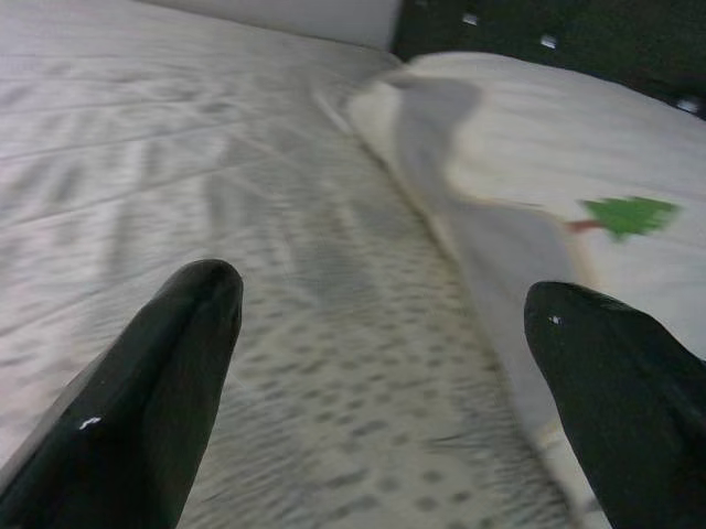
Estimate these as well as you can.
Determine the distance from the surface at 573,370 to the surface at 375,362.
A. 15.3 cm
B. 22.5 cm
B
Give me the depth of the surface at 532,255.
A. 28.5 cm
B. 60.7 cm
A
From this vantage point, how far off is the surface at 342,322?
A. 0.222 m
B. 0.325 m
B
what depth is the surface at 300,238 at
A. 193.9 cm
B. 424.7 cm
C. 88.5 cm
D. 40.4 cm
D
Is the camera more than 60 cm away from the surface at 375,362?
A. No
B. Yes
A
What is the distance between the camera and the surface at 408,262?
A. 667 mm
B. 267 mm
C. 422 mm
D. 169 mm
C
